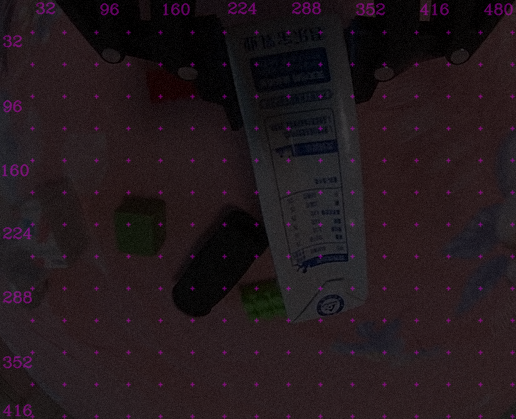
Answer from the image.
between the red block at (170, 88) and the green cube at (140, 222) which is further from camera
Of the red block at (170, 88) and the green cube at (140, 222), the one farther from the camera is the green cube.

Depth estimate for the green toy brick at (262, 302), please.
The depth of the green toy brick at (262, 302) is 17.3cm.

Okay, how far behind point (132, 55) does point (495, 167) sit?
The front-to-back separation from point (132, 55) back to point (495, 167) is 6.1cm.

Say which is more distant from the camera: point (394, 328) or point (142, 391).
In this photo, of point (394, 328) and point (142, 391), the more distant one is point (142, 391).

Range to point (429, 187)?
In camera coordinates, point (429, 187) has a depth of 14.5cm.

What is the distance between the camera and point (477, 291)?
The z-distance from the camera to point (477, 291) is 17.3cm.

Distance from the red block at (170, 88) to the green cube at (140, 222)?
The Euclidean distance from the green cube at (140, 222) to the red block at (170, 88) measures 8.3cm.

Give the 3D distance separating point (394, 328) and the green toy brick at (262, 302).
Point (394, 328) and the green toy brick at (262, 302) sit about 12.4cm from each other.

